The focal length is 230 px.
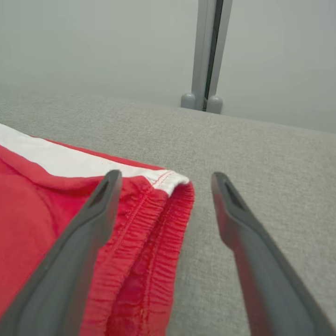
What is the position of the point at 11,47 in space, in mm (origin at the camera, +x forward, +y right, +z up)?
(656, -466, 357)

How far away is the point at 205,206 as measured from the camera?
19.5 cm

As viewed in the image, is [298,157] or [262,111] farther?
[262,111]

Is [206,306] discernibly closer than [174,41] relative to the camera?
Yes

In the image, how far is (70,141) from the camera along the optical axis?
0.255 m

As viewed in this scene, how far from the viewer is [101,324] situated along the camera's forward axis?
4.04 inches

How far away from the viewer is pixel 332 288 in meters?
0.151

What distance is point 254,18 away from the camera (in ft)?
1.466

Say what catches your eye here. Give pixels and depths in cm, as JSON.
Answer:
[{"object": "waistband", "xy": [155, 219], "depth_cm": 13.5}]

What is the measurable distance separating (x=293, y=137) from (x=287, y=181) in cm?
9.2

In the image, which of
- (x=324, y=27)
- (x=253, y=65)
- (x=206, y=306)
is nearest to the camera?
(x=206, y=306)

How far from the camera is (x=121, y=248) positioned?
12.6cm

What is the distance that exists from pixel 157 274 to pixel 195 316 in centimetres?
4.0

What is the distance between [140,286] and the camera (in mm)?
125

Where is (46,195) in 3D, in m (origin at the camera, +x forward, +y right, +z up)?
(0.187, -0.100, -0.022)

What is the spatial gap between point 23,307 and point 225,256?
13.9cm

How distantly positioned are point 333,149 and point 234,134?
0.119m

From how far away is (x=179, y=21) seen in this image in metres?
0.485
